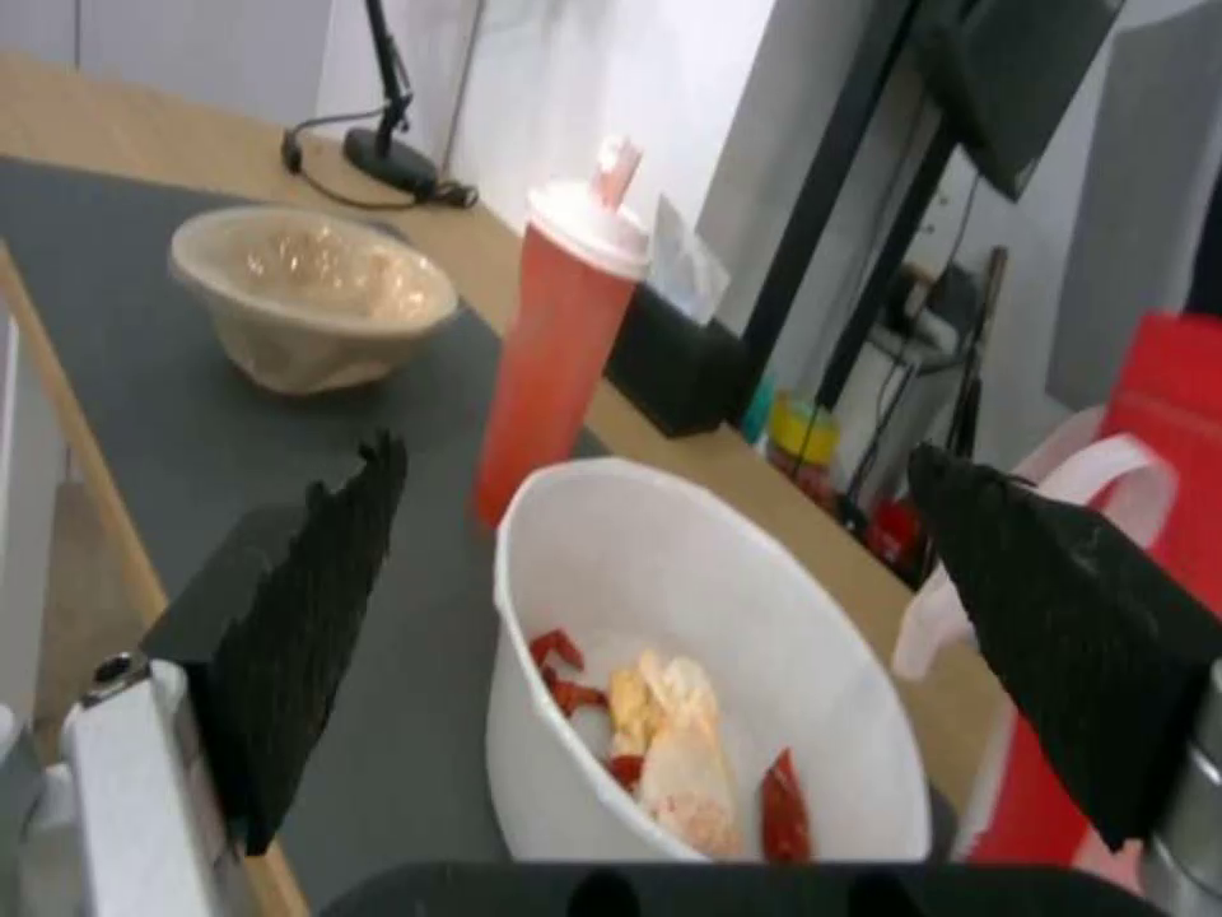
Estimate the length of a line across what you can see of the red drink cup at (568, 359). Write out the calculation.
Actual size ~ 6.8 cm
Edges: (503, 347), (604, 366)
Apparent size = sqrt((604 - 503)**2 + (366 - 347)**2) = 103 px
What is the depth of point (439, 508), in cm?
46.7
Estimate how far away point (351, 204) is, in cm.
80.2
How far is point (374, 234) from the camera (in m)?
0.561
